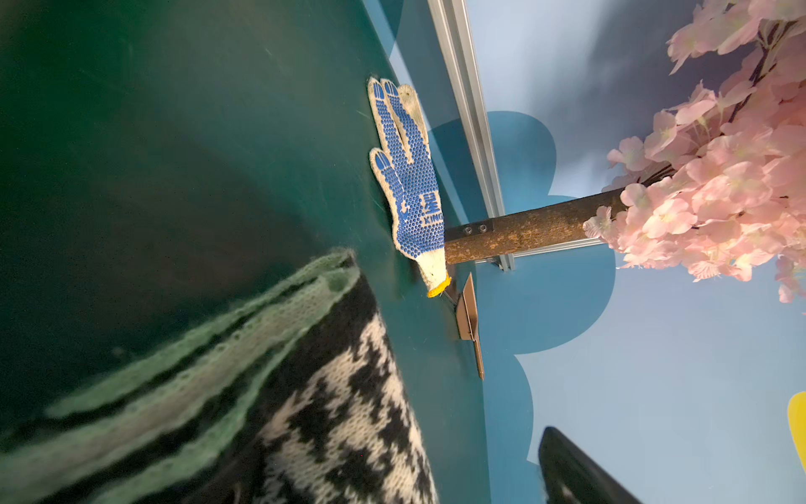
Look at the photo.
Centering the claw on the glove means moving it 3 millimetres right and 51 millimetres up.
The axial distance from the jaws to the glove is 222 millimetres.
